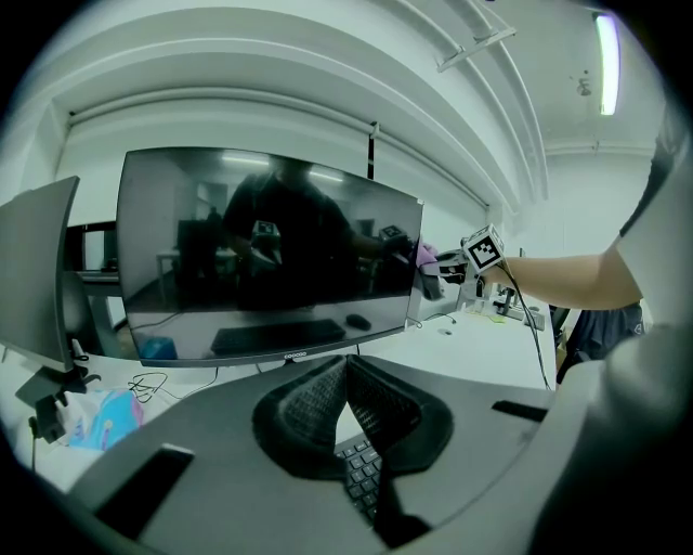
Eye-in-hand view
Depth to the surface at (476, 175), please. Roughly 104.6 centimetres.
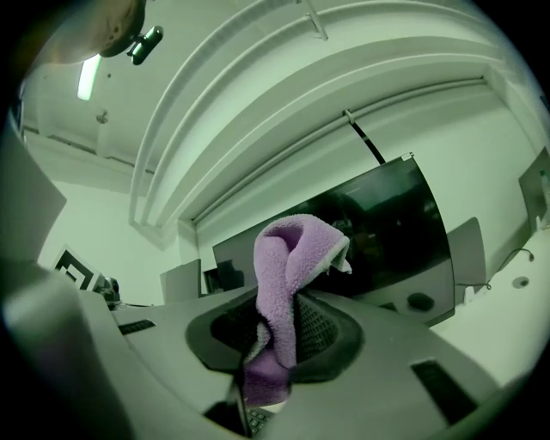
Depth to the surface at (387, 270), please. Roughly 20.9 centimetres.
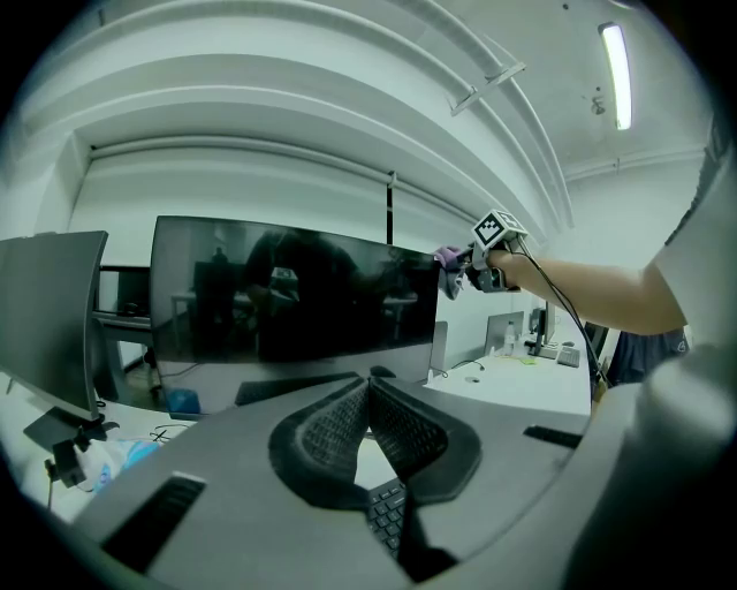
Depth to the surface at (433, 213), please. Roughly 110.0 centimetres.
